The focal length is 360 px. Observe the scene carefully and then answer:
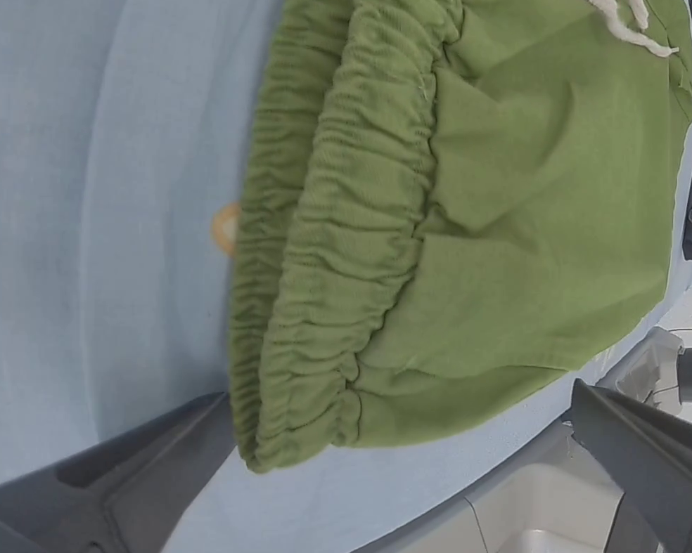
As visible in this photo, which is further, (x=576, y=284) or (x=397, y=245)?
(x=576, y=284)

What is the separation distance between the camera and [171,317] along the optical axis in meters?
0.080

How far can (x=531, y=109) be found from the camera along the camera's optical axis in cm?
9.3

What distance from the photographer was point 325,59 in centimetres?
7.1

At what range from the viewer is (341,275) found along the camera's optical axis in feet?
0.251

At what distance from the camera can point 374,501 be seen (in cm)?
13.9

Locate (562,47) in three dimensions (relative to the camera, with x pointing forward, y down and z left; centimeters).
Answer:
(10.7, -8.8, -8.3)

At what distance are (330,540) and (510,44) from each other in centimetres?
18.8

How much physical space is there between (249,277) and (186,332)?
20 millimetres

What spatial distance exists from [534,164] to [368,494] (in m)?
0.134

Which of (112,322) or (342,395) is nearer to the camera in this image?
(112,322)

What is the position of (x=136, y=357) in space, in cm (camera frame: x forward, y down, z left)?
(7.8, 1.9, 4.7)

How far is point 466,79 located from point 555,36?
0.060 metres

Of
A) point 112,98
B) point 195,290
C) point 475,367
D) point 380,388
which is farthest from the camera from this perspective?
point 475,367

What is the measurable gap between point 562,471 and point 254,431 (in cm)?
23.1

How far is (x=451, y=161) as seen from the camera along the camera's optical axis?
0.262 feet

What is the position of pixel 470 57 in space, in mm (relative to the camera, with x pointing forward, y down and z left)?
(80, -56, -31)

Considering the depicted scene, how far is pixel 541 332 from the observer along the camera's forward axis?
137mm

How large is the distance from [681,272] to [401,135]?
73.0 cm

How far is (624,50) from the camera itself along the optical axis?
140 millimetres

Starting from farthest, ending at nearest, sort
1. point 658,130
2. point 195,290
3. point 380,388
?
1. point 658,130
2. point 380,388
3. point 195,290

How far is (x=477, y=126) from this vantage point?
82 mm

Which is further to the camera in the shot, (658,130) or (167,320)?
(658,130)
